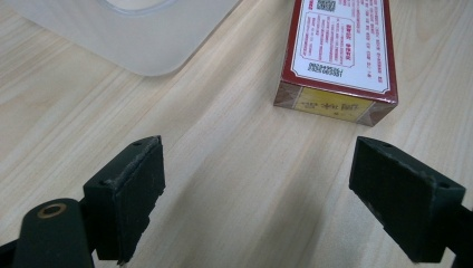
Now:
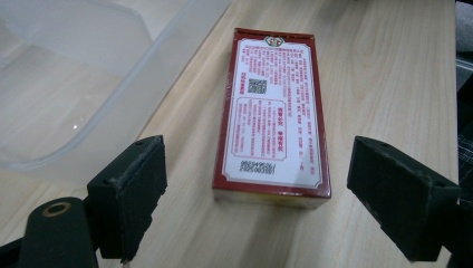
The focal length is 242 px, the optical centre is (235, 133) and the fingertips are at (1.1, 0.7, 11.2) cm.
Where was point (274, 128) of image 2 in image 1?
[342, 41]
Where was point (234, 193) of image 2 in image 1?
[300, 90]
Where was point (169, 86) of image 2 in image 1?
[231, 7]
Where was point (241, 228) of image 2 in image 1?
[298, 132]
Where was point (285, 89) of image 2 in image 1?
[354, 10]
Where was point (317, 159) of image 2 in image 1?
[385, 70]
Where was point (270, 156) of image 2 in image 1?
[338, 62]
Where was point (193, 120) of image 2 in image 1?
[254, 38]
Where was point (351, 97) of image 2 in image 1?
[415, 37]
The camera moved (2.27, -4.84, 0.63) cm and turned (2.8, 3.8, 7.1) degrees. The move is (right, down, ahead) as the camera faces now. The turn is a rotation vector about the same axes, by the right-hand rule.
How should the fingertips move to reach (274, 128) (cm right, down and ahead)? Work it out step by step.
Same point in image 1: (342, 41)
Lens distortion: small
With the camera's turn undone = (342, 41) rotated by (-2.8, -3.8, -7.1) degrees = (311, 45)
Shift in y = 45 − 128 = -83 px
Pixels from centre = 45 − 133 = -88 px
Depth = (focal length × move down − pixels from centre × move ahead) ÷ shift = (242 × (-4.84) − (-88) × 0.63) ÷ (-83) = (-1171.28 − (-55.44)) ÷ (-83) = -1115.84 ÷ (-83) = 13.4 cm
Right of the camera = (x − centre x) × depth ÷ focal length = (274 − 235) × 13.4 ÷ 242 = 2.2 cm
Down from the camera = (y − centre y) × depth ÷ focal length = (128 − 133) × 13.4 ÷ 242 = -0.3 cm
Offset = (right, down, depth) − fingertips = (2.2, -0.3, 13.4) − (1.1, 0.7, 11.2) = (1.1, -1.0, 2.2) cm
Would the fingertips close on that exact spot? no
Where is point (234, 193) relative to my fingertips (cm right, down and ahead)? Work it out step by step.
Same point in image 1: (300, 90)
Lens distortion: small
With the camera's turn undone = (300, 90) rotated by (-2.8, -3.8, -7.1) degrees = (278, 96)
Shift in y = 96 − 193 = -97 px
Pixels from centre = 96 − 133 = -37 px
Depth = (focal length × move down − pixels from centre × move ahead) ÷ shift = (242 × (-4.84) − (-37) × 0.63) ÷ (-97) = (-1171.28 − (-23.31)) ÷ (-97) = -1147.97 ÷ (-97) = 11.8 cm
Right of the camera = (x − centre x) × depth ÷ focal length = (234 − 235) × 11.8 ÷ 242 = 0.0 cm
Down from the camera = (y − centre y) × depth ÷ focal length = (193 − 133) × 11.8 ÷ 242 = 2.9 cm
Offset = (right, down, depth) − fingertips = (0.0, 2.9, 11.8) − (1.1, 0.7, 11.2) = (-1.1, 2.2, 0.6) cm
Would the fingertips close on that exact spot? no
